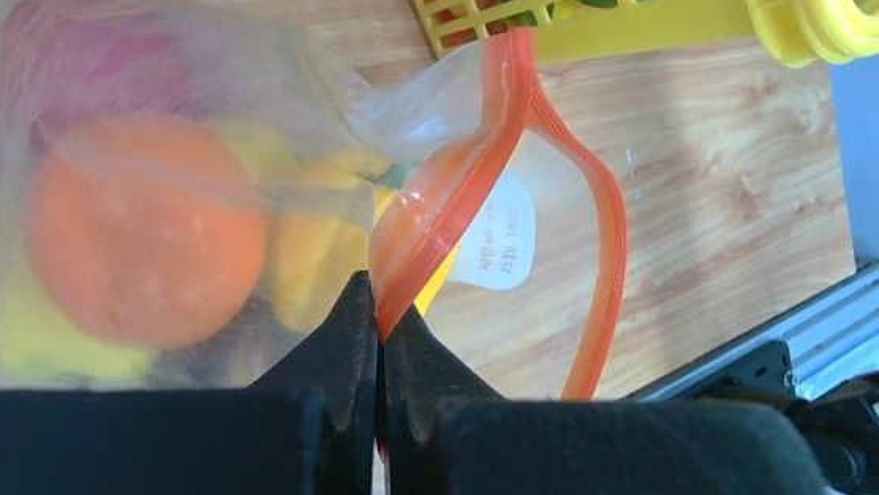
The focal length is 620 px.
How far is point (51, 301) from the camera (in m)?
0.272
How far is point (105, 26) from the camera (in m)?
0.296
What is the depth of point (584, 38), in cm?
26.6
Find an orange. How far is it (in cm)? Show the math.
Location: (146, 233)
Endpoints: (27, 218), (266, 242)
Size in pixels = √((266 − 27)² + (242 − 218)²) = 240 px
True size ≈ 10.3 cm
Distance = focal length × true size ÷ size in pixels = 620 × 10.3 ÷ 240 = 26.6 cm
